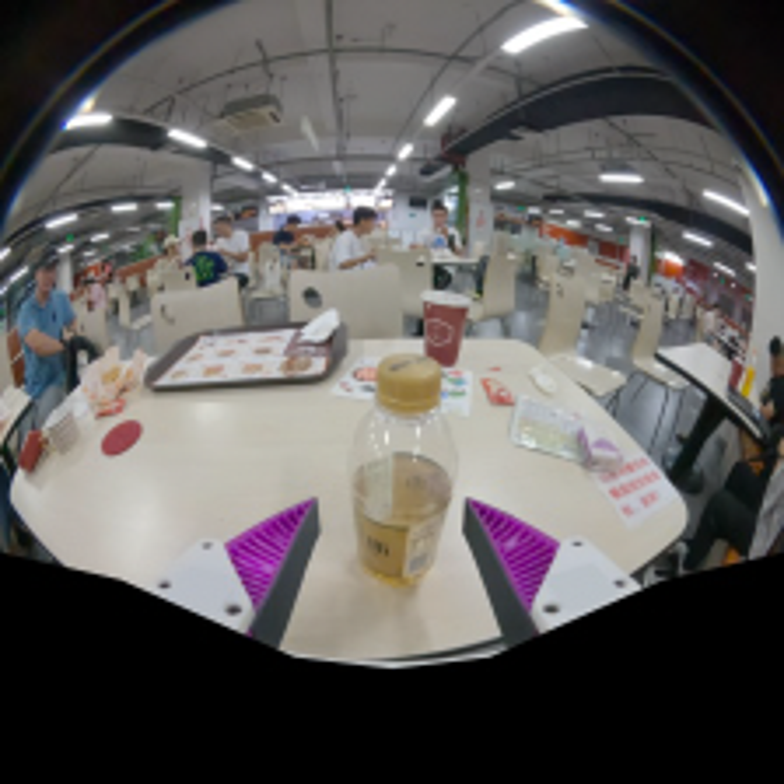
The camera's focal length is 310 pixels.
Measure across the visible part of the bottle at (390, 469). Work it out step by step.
Physical size ≈ 5.1 cm
Endpoints: (351, 469), (456, 469)
Apparent size = 456 - 351 = 105 px
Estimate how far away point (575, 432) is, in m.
0.38
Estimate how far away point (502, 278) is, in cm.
181.3
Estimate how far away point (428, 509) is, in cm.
14.6
